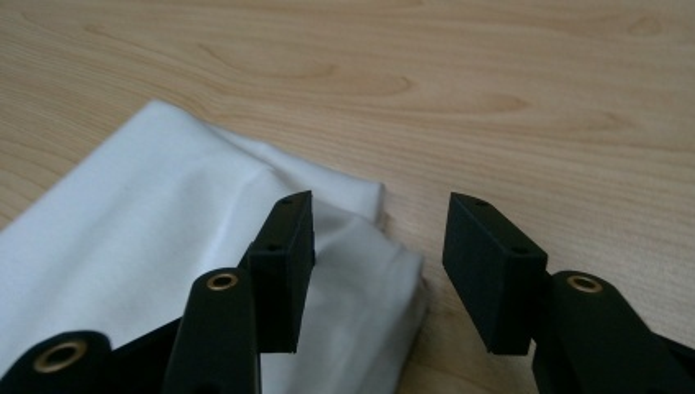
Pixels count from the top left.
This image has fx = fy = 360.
- whether the surface at (549, 148) is farther from the viewer than the cloth near (149, 238)
- Yes.
- What distance is the surface at (153, 186) from the camera at?
- About 4.1 in.
- Guess how far the surface at (671, 207) is from the lens.
- About 4.6 in.
- Check: the surface at (453, 81) nearer than 2.7 in to camera?
- No.
- what is distance between the surface at (528, 48) and the cloth near (149, 238)
- About 6.8 in.
- What's the depth to the surface at (97, 50)?
- About 9.6 in.
- Of the surface at (390, 312) and the surface at (528, 48), which lies nearer to the camera?
- The surface at (390, 312).
